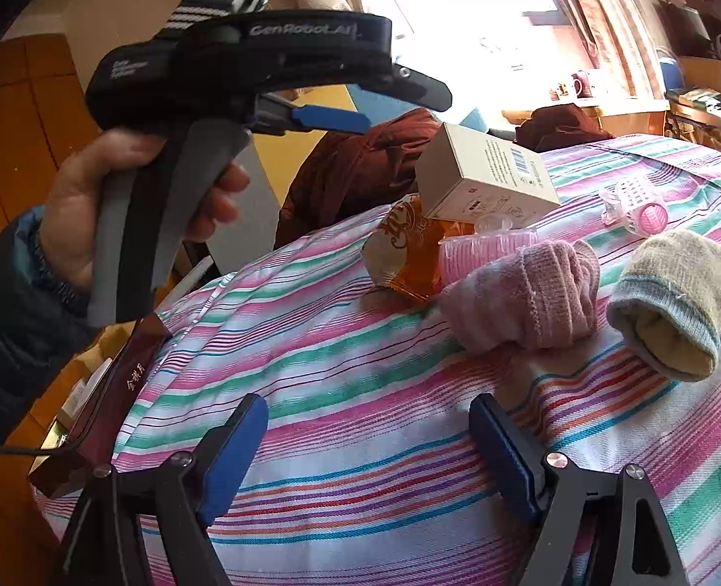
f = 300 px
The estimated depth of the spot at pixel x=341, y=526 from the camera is 4 inches.
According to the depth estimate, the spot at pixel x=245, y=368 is 9 inches from the camera.
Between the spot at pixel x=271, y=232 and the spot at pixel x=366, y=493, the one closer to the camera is the spot at pixel x=366, y=493.
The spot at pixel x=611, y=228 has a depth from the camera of 7 inches.
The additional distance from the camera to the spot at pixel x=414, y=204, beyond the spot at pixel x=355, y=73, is 5 inches.
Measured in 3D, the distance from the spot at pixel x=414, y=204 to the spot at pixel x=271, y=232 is 36 inches.
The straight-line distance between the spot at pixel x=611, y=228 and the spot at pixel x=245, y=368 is 12 inches.
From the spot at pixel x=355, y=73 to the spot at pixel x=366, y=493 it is 7 inches.
